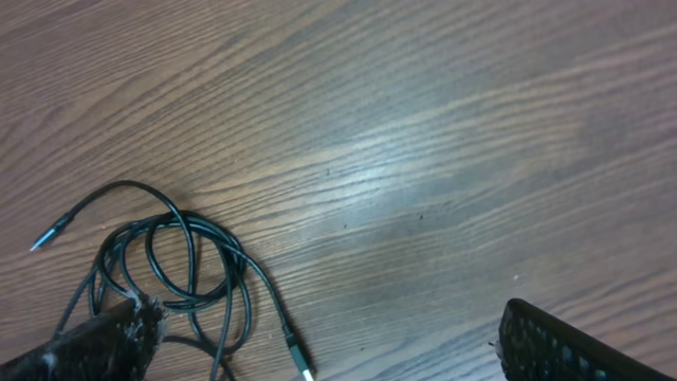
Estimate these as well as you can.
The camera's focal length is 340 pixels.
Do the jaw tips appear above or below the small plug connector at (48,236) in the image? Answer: Below.
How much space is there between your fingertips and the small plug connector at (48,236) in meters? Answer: 0.329m.
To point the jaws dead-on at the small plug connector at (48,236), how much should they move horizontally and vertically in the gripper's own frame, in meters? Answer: Left 0.257m and down 0.093m.
